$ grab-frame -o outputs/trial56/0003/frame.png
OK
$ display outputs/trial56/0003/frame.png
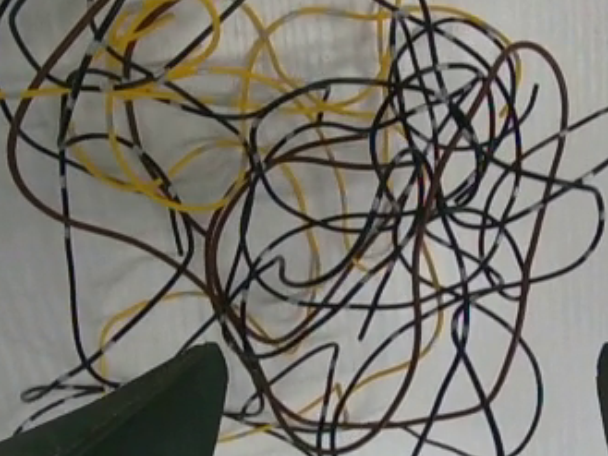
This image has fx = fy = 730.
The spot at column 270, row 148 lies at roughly 22.1 centimetres from the camera.
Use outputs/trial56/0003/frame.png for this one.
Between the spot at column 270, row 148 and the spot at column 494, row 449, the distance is 14.5 centimetres.
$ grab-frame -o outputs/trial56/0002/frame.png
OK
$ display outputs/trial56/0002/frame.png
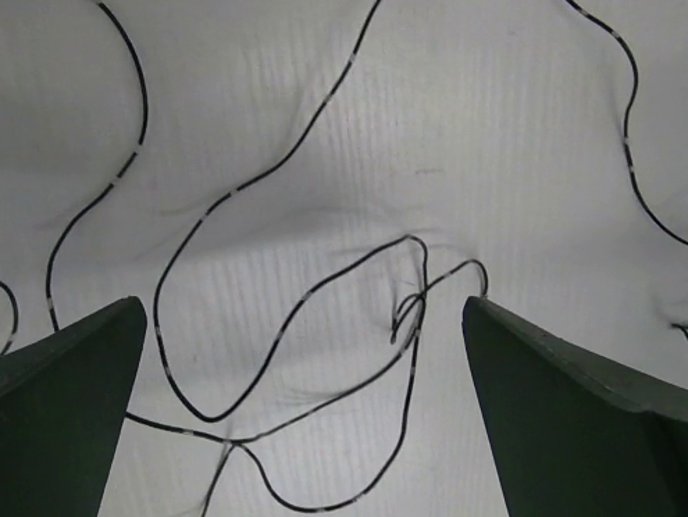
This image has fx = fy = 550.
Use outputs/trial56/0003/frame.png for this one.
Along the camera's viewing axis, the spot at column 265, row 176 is 22.2 centimetres out.
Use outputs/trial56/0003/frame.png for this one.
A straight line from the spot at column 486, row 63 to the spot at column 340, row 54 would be 4.8 centimetres long.
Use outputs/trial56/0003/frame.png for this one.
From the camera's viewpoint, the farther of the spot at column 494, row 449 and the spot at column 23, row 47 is the spot at column 494, row 449.
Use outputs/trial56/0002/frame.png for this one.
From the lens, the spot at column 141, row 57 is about 16.0 centimetres away.
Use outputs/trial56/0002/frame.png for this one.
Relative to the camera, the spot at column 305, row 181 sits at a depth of 18.7 centimetres.
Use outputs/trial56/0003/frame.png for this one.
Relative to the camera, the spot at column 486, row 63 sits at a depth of 22.9 centimetres.
